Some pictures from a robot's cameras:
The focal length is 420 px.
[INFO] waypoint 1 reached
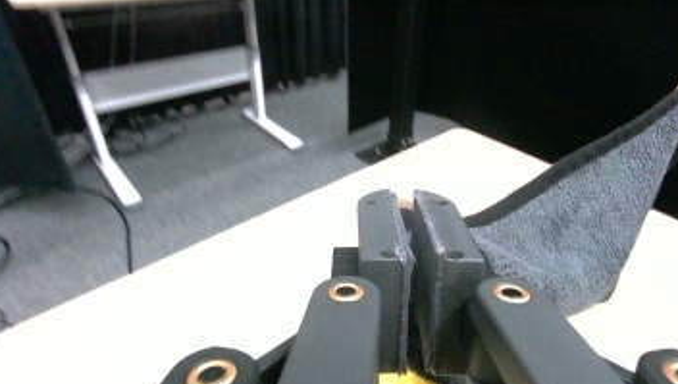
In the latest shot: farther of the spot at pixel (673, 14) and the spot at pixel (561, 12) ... spot at pixel (561, 12)
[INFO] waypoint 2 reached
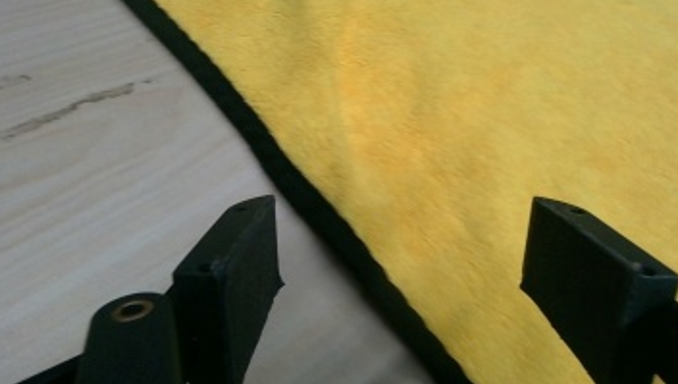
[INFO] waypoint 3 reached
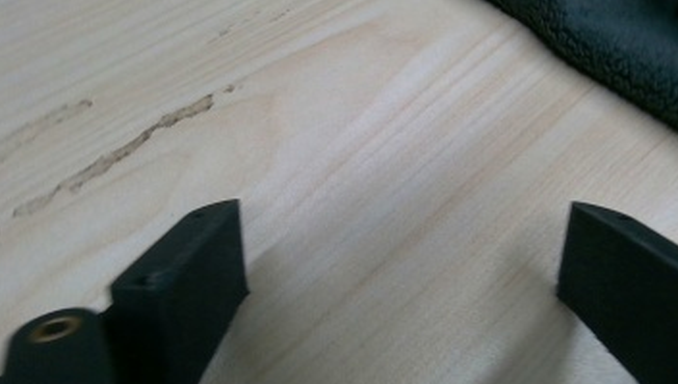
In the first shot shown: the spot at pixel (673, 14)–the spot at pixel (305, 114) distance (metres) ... 1.9
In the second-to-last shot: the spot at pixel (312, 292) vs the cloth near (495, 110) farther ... cloth near (495, 110)
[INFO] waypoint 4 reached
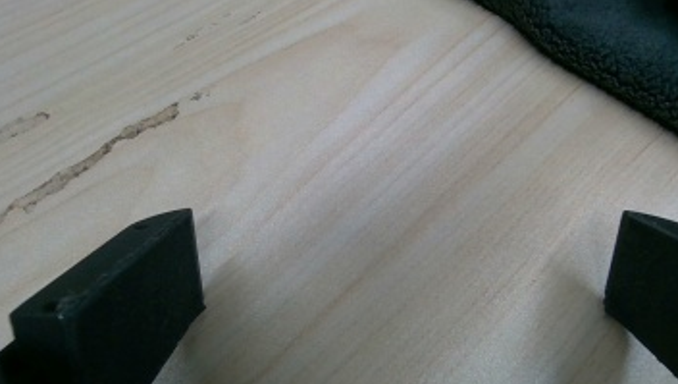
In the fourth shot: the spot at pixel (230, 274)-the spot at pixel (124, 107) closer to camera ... spot at pixel (230, 274)
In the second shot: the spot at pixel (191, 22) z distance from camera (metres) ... 0.2
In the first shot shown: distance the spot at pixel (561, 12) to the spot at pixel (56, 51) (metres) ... 1.9
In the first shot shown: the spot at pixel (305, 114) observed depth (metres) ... 2.4
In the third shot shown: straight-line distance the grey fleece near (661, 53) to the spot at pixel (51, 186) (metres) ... 0.2
